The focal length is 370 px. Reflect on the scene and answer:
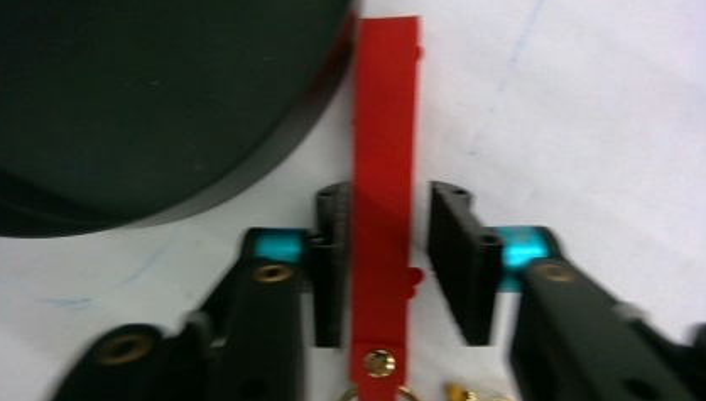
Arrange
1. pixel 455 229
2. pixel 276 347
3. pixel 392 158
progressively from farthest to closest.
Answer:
pixel 392 158 → pixel 455 229 → pixel 276 347

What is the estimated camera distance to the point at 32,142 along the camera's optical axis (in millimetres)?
107

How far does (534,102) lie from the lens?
0.115 m

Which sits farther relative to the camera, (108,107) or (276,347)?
(108,107)

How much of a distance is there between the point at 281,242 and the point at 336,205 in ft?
0.049

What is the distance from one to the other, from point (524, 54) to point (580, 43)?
0.019m

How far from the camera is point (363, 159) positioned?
9.9cm

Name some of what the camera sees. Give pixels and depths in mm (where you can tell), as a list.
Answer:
- brass ring [409, 393]
- red strap [382, 207]: 95 mm

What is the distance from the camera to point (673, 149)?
0.116 m

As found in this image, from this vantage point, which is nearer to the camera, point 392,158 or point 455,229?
point 455,229

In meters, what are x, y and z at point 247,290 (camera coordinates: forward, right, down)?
(0.063, -0.018, 0.015)

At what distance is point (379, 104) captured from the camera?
100 mm

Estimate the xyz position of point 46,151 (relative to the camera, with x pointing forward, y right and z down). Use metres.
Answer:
(0.107, -0.091, -0.015)

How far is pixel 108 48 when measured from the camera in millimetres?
109

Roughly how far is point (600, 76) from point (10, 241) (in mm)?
187

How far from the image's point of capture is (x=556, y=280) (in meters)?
0.064

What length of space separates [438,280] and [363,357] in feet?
0.107

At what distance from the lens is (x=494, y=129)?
0.375ft
